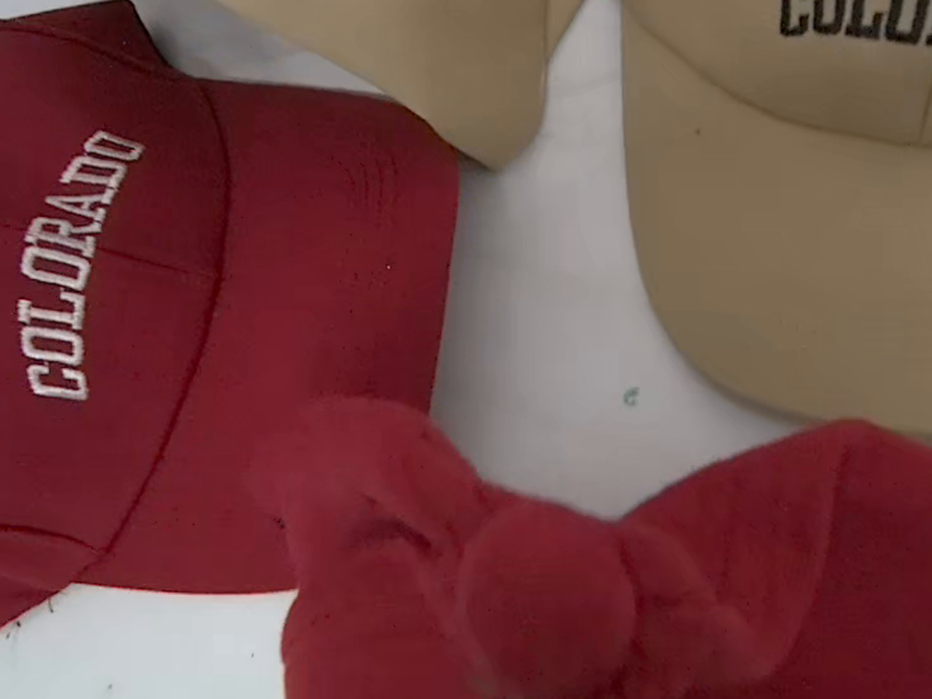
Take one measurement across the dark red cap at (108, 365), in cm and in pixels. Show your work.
Real span ~ 17.2 cm
Edges: (57, 12), (141, 587)
Span in the image = sqrt((141 - 57)**2 + (587 - 12)**2) = 581 px
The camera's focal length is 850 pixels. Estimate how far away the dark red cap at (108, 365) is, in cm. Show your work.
Depth = focal length * real span / span in the image = 850 * 17.2 / 581 = 25.2 cm
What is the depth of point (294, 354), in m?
0.24
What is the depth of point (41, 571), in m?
0.25
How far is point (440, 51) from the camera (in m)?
0.23
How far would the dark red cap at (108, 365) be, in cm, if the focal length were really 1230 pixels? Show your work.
Depth = focal length * real span / span in the image = 1230 * 17.2 / 581 = 36.4 cm
